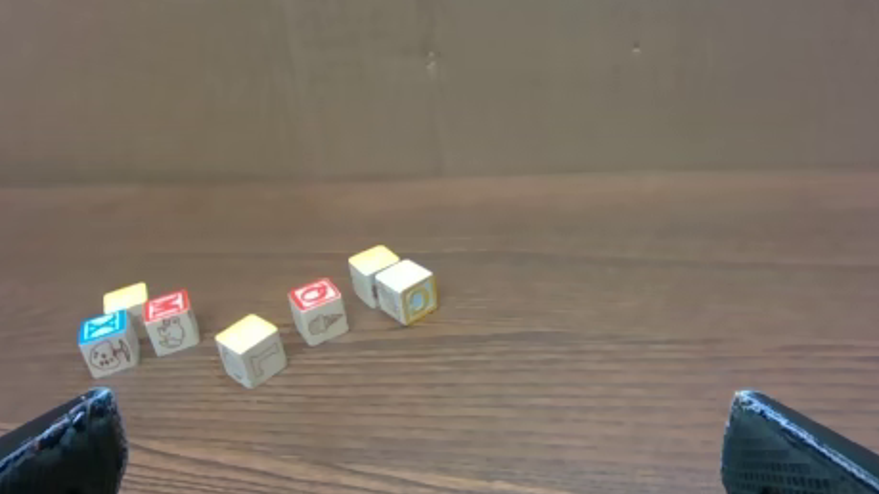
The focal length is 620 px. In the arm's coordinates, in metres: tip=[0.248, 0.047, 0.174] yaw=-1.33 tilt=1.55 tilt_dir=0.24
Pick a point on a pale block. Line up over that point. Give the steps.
Pale block: pixel (247, 341)
Where the gripper would land: below the image
Gap right in the image: about -0.131 m
Gap up in the image: about 0.241 m
Image right, in the arm's axes = (cos(yaw), sin(yaw)) = (cos(-1.33), sin(-1.33)) = (0.238, -0.971)
Image up, in the arm's axes = (-sin(yaw), cos(yaw)) = (0.971, 0.238)
Move = gap right * image right + gap up * image up = -0.131 * (0.238, -0.971) + 0.241 * (0.971, 0.238) = (0.203, 0.185) m
Goal = tip + move = (0.248, 0.047) + (0.203, 0.185) = (0.451, 0.232) m
Distance to move = sqrt(0.203^2 + 0.185^2) = 0.275 m
Lined up before the move (within 0.02 m)? 0.275 >= 0.02, so no
